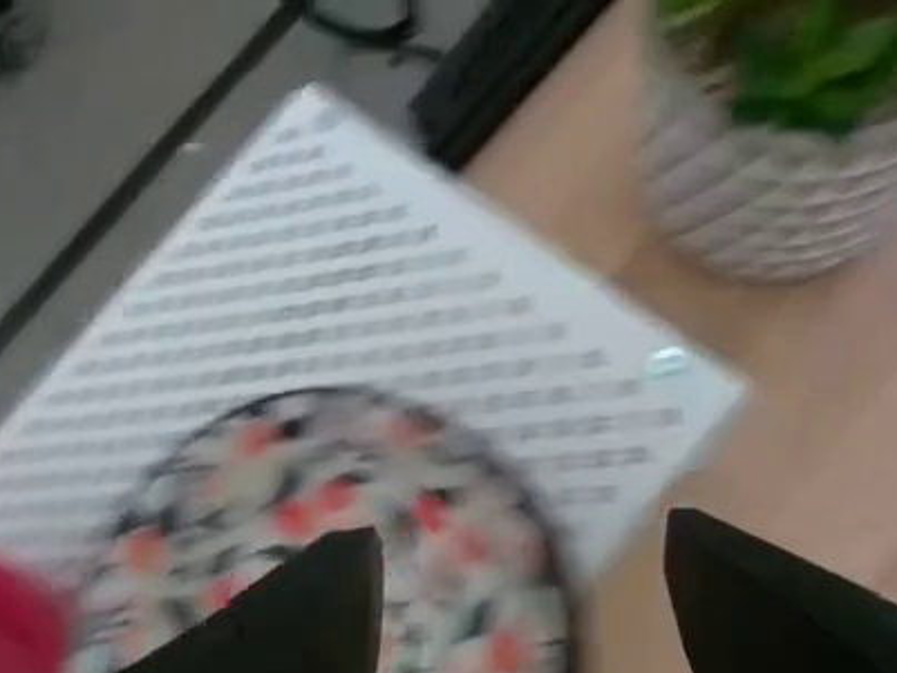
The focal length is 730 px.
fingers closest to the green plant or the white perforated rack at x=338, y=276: the white perforated rack
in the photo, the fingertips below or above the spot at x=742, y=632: above
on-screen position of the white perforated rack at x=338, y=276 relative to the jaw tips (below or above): above
